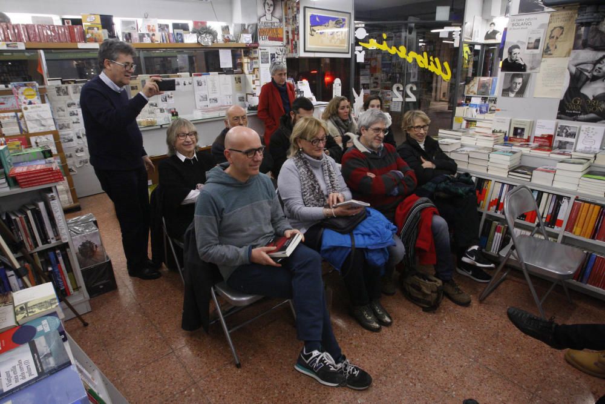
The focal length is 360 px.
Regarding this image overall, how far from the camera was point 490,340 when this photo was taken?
2.30 m

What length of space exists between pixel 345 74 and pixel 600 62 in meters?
4.82

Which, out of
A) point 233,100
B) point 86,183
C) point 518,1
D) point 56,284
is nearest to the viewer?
point 56,284

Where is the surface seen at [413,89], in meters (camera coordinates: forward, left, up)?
(6.70, -2.08, 2.10)

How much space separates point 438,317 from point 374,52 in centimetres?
545

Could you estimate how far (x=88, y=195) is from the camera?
5.02 meters

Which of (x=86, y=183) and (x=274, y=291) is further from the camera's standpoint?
(x=86, y=183)

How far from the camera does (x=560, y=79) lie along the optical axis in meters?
3.00

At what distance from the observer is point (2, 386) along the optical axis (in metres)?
0.97

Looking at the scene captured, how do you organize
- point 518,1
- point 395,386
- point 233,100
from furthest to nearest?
point 233,100, point 518,1, point 395,386

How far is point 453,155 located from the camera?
3.36 metres

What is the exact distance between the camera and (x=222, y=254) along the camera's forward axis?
6.21ft

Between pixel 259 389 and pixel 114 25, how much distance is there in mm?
4941

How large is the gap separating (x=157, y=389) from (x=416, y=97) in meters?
6.38

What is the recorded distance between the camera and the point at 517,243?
2.47 metres

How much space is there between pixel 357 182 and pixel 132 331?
1887 mm

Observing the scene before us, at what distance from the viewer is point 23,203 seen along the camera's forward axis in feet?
8.06

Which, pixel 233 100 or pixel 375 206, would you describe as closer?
pixel 375 206

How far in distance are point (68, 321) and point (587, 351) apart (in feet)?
11.2

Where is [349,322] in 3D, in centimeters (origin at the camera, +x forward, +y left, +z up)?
(248, -32, -83)

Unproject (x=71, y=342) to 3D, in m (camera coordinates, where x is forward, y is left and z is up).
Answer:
(1.56, 1.01, -0.61)

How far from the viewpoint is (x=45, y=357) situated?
3.52ft

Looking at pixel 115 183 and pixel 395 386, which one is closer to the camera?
pixel 395 386
